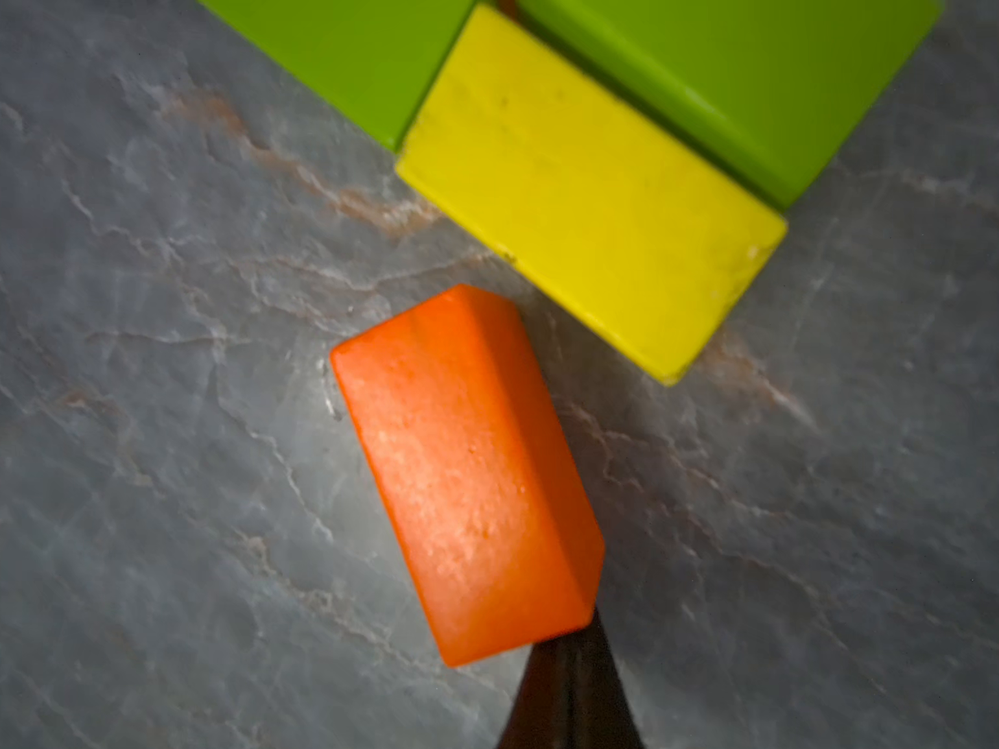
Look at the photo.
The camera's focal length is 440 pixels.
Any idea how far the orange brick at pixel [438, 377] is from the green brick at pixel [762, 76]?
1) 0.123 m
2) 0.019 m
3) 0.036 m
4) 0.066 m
4

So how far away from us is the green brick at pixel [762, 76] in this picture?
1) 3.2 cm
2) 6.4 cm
2

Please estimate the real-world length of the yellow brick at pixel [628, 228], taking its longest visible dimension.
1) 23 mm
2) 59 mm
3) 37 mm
2

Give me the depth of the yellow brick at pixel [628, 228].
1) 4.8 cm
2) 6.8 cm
2

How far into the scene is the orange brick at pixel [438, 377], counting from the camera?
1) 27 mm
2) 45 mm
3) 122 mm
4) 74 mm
4

